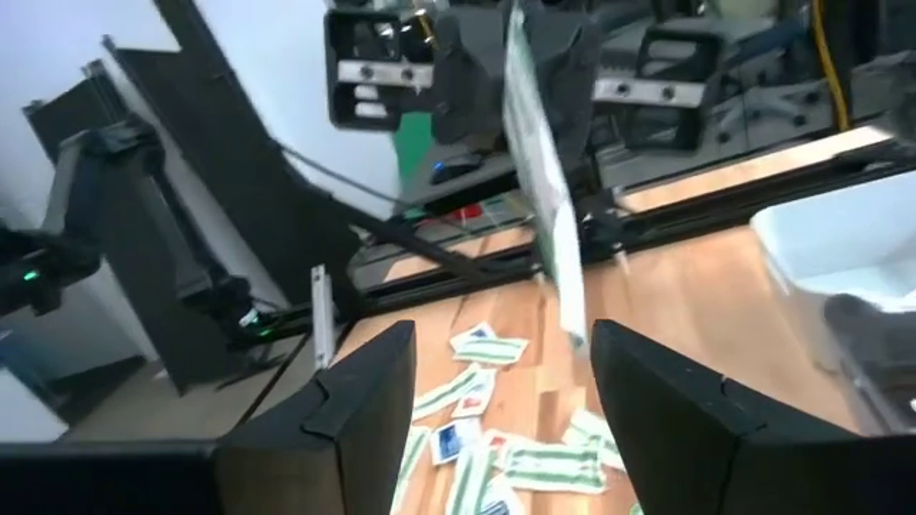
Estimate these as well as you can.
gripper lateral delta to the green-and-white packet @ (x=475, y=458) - left by 0.003 m
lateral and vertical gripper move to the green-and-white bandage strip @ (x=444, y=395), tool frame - left by 0.035 m, down by 0.256 m
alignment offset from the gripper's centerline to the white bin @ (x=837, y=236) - right by 0.317 m, down by 0.071 m
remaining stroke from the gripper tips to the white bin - 0.291 m
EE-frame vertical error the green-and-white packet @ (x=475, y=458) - down by 0.249 m
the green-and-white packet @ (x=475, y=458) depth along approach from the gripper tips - 0.217 m
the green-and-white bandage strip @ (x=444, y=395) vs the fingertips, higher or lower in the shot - lower
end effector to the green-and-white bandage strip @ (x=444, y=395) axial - 0.313 m
